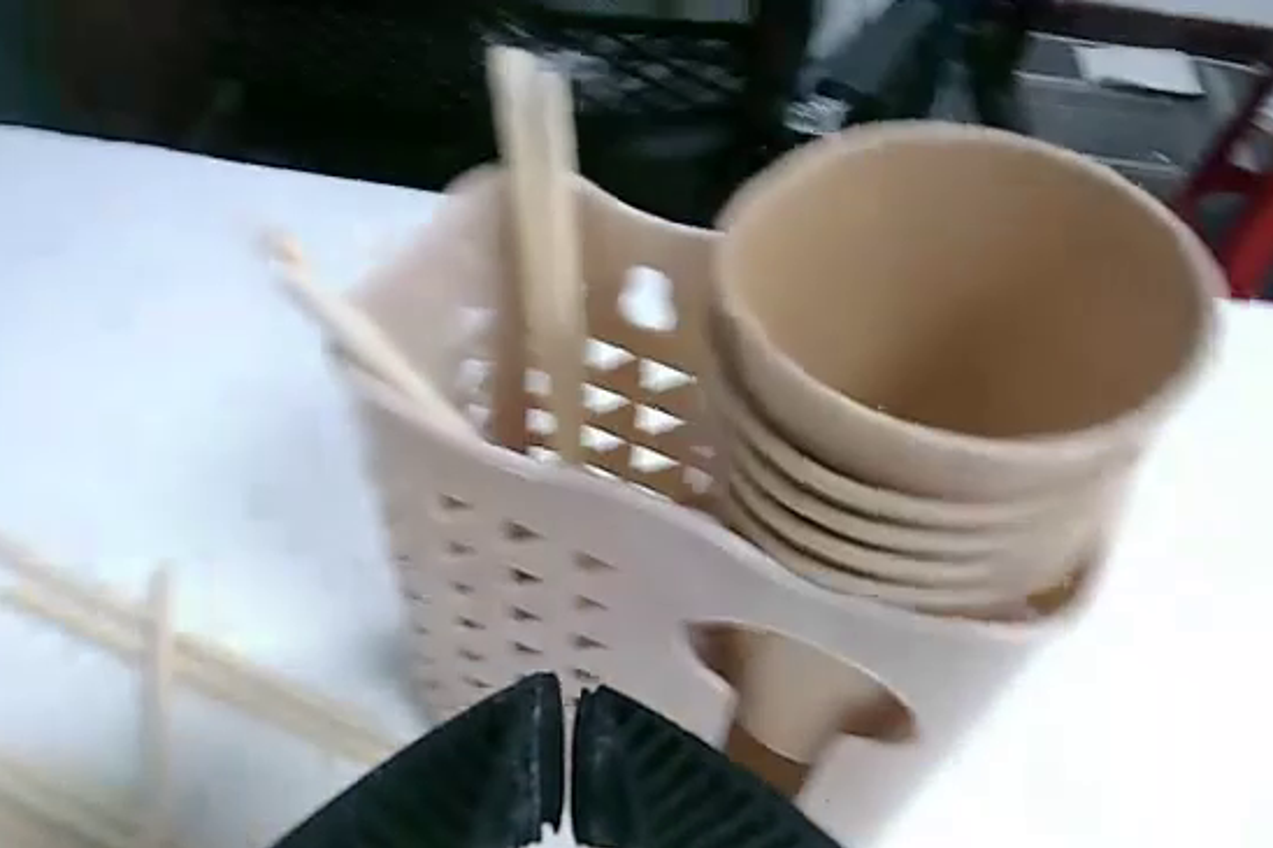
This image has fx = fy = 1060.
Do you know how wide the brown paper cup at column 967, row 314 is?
6.7 cm
